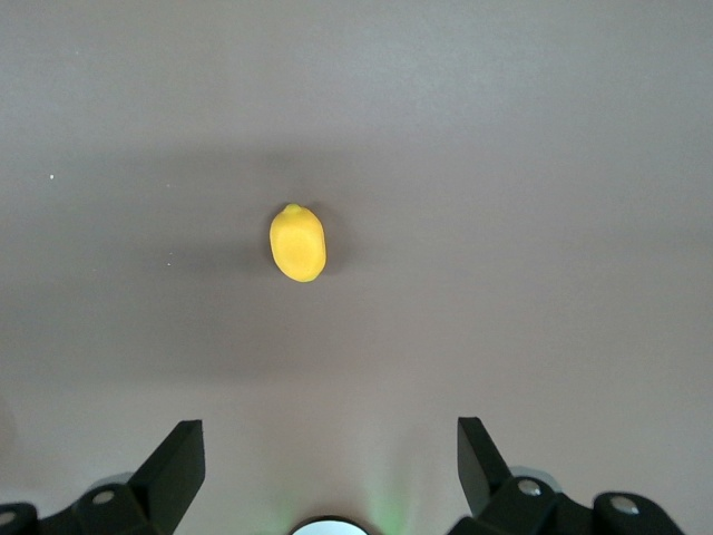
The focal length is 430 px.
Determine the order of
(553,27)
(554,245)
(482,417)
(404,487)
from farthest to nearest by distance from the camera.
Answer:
(404,487)
(482,417)
(554,245)
(553,27)

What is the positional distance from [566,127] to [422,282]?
0.794 ft

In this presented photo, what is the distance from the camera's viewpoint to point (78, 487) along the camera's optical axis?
2.126 feet

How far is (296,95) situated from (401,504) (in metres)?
0.607

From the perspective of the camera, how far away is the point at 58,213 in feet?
1.665

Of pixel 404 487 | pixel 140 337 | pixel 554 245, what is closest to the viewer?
pixel 554 245

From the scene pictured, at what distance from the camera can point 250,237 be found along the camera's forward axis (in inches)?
20.55

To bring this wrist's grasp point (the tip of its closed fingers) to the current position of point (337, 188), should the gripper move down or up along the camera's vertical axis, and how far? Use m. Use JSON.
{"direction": "up", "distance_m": 0.153}

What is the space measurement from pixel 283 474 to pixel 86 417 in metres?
0.293

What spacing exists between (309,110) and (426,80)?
0.131 m

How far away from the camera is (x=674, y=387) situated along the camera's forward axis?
1.983 ft

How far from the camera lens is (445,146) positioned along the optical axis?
19.22 inches

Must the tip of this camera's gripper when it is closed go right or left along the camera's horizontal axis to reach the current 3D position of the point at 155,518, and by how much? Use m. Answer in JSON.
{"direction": "left", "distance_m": 0.044}

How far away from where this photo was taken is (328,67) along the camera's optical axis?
0.458m

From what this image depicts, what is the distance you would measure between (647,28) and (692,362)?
437 millimetres

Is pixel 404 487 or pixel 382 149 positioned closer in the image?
pixel 382 149

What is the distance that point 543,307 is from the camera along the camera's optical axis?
0.559 metres

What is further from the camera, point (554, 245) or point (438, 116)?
point (554, 245)

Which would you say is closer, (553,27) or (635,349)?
(553,27)

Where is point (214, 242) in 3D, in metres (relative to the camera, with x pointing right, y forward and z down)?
(-0.176, 0.523, -0.033)

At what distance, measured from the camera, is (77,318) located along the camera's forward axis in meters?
0.554

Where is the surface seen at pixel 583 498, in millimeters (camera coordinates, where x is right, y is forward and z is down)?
(352, 671, 361)

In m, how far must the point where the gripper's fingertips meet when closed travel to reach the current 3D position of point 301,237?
0.325

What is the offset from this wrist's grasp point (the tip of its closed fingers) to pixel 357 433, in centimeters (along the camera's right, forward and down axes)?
(0.7, 45.8, 17.7)

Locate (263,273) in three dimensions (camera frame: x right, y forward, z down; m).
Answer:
(-0.119, 0.538, 0.005)

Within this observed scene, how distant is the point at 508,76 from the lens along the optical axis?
0.463 metres

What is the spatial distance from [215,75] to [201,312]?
0.285 meters
